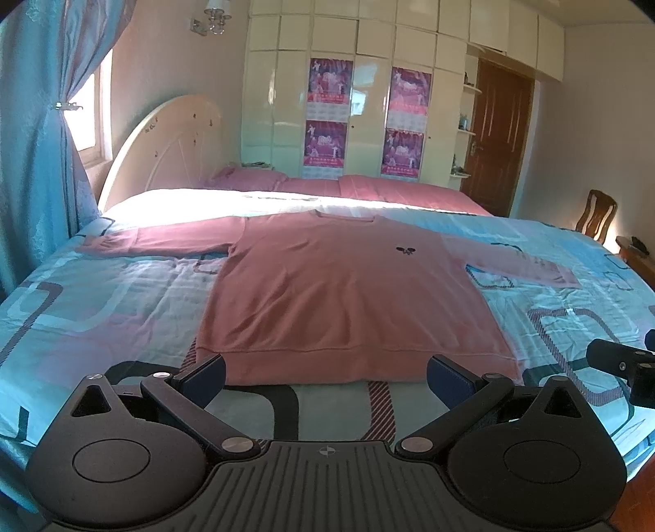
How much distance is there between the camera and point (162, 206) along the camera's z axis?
2.645 ft

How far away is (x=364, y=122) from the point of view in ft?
8.641

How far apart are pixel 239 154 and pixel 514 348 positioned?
278.2cm

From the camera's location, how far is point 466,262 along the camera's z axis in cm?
65.8

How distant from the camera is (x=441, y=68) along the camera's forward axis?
2308mm

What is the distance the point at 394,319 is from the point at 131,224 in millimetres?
709

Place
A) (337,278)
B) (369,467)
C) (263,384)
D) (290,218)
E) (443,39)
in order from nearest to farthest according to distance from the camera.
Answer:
1. (369,467)
2. (263,384)
3. (337,278)
4. (290,218)
5. (443,39)

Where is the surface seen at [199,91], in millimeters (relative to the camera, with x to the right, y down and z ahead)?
(-869, -1287, 1583)

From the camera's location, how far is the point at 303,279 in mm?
544

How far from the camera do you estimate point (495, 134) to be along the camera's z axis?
10.053ft

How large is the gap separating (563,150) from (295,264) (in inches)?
142.50

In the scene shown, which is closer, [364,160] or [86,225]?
[86,225]

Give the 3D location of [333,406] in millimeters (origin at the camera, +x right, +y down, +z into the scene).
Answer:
(2, 134, 329)

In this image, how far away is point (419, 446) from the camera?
0.205 ft

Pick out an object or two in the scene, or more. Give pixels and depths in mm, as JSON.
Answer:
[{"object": "light blue bedsheet", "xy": [573, 295], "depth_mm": 563}, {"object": "cream arched headboard", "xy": [164, 152], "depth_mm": 1265}, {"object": "pink long-sleeved sweater", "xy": [348, 295], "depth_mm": 513}, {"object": "folded pink quilt", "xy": [409, 190], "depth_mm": 2044}]

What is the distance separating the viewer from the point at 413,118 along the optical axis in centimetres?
262.3

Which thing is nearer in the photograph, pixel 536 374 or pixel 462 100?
pixel 536 374

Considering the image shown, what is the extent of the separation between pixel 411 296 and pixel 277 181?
192.4 cm
